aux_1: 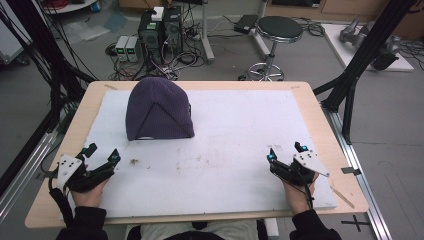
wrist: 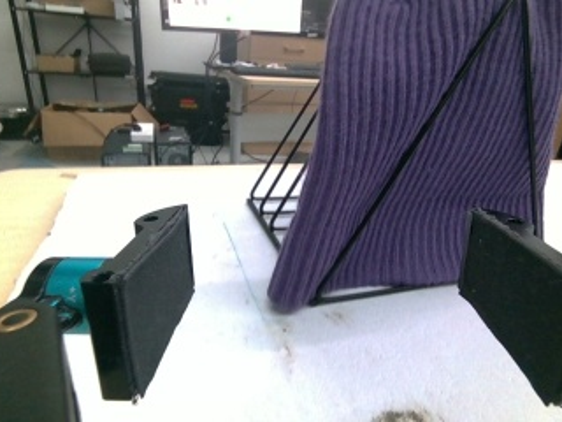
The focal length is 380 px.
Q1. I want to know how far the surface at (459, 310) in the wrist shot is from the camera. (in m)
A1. Roughly 0.24 m.

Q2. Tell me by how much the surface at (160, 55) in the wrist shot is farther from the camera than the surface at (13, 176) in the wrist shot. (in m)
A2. Approximately 2.49 m.

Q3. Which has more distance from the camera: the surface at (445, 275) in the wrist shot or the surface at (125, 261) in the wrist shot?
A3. Farther: the surface at (445, 275) in the wrist shot

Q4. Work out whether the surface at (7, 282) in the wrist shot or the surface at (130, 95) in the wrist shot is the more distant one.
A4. I think the surface at (130, 95) in the wrist shot.

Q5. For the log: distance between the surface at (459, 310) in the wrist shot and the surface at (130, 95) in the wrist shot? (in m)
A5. Straight line: 3.18 m.

